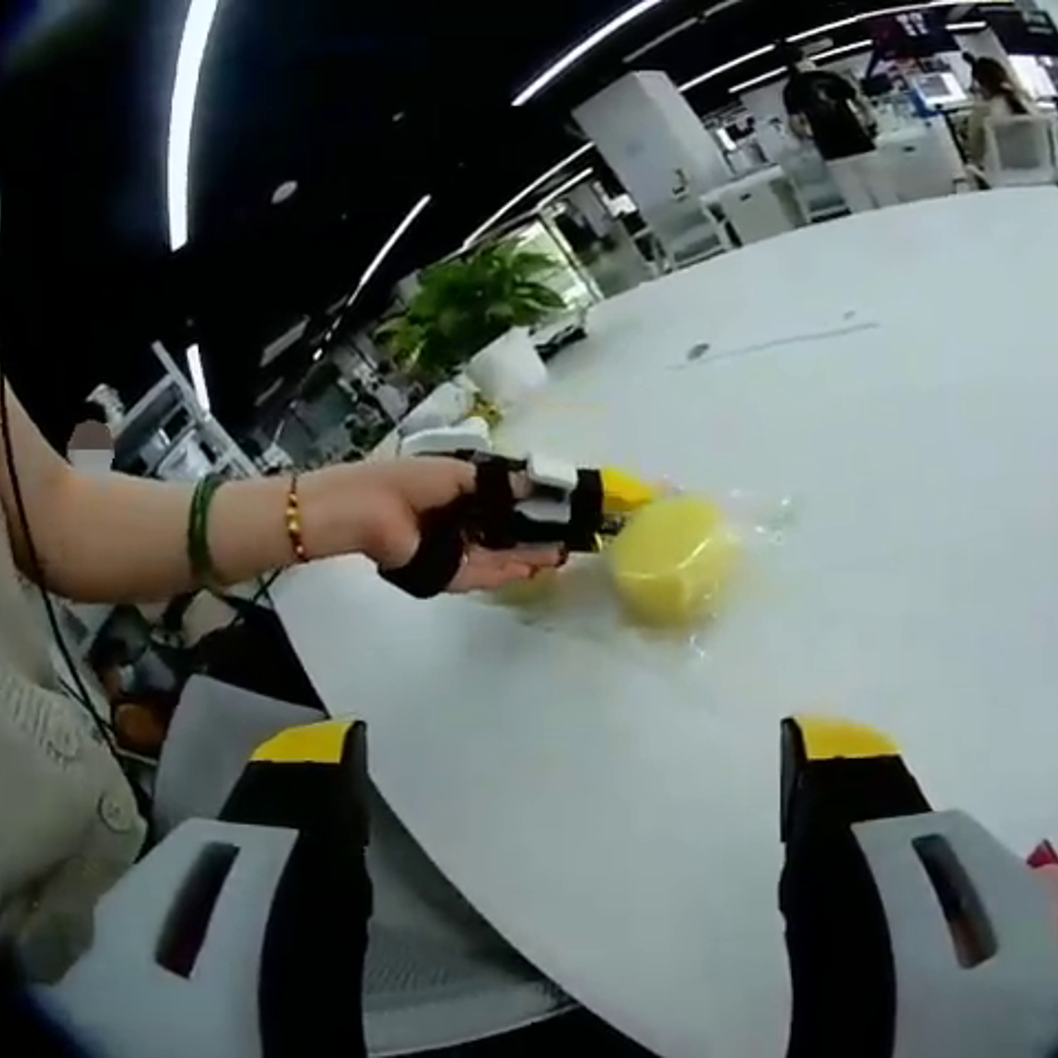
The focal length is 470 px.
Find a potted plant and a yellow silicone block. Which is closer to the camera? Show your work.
Potted plant: pixel (472, 307), depth ~ 78.8 cm
Yellow silicone block: pixel (673, 556), depth ~ 26.1 cm
Compare the depths: 26.1 < 78.8
Answer: yellow silicone block
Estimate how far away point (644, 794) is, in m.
0.200
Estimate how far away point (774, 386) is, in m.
0.402
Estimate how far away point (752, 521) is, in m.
0.297
